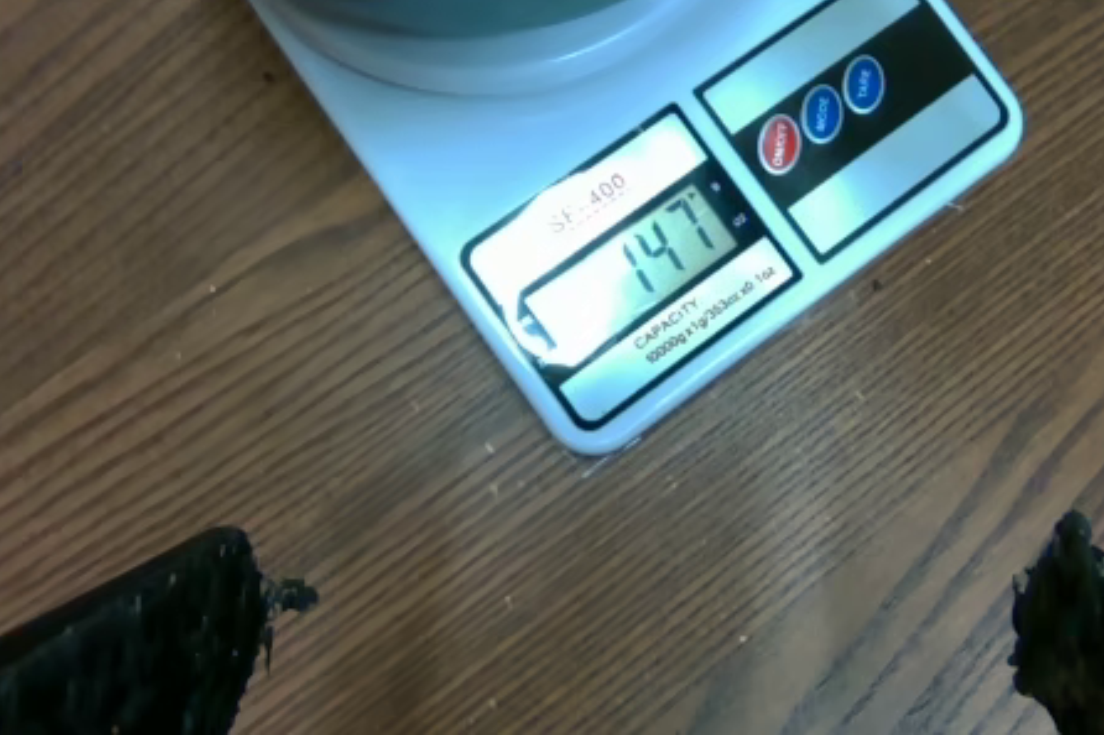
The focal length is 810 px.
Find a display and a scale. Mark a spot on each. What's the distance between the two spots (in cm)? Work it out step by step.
Display: at (659, 253), depth ≈ 20.3 cm
Scale: at (652, 164), depth ≈ 20.6 cm
Gap across the image ≈ 2.3 cm
Depth gap = 20.6 - 20.3 = 0.3 cm
Distance = √(gap across the image² + depth gap²) = √(2.3² + 0.3²) = 2.3 cm
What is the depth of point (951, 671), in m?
0.200
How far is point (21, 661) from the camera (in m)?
0.063
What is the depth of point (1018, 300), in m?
0.220
